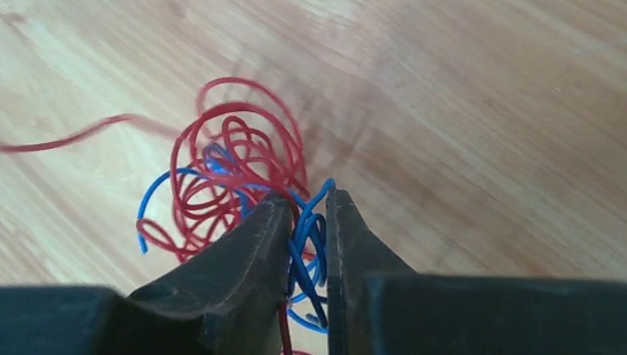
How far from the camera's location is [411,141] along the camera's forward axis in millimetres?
156

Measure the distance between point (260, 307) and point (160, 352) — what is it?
0.149 ft

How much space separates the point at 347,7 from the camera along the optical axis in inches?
5.98

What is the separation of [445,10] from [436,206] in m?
0.061

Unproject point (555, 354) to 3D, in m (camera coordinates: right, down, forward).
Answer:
(0.015, 0.011, 0.031)

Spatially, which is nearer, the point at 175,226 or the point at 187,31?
the point at 187,31

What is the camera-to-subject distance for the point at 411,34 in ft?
0.475

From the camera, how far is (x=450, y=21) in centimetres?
13.8

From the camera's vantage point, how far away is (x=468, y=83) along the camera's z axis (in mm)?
141

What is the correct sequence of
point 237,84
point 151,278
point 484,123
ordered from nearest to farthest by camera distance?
point 484,123
point 237,84
point 151,278

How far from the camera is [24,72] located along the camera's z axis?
24.9 centimetres

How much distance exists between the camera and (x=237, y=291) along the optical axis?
7.5cm

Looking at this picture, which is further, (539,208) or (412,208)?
(412,208)

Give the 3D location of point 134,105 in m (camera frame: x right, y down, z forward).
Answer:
(-0.079, -0.032, 0.215)

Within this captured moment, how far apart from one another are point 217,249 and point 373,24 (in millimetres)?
89

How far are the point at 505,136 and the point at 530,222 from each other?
0.089 feet

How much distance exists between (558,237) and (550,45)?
56mm

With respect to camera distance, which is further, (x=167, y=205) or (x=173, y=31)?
(x=167, y=205)

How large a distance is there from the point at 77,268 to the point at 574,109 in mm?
261

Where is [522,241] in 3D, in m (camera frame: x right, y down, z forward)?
(0.063, 0.019, 0.148)

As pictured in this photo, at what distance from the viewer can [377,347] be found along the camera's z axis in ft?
0.106

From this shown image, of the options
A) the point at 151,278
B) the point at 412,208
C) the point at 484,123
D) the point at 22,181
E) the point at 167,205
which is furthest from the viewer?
the point at 22,181

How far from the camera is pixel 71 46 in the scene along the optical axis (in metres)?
0.224
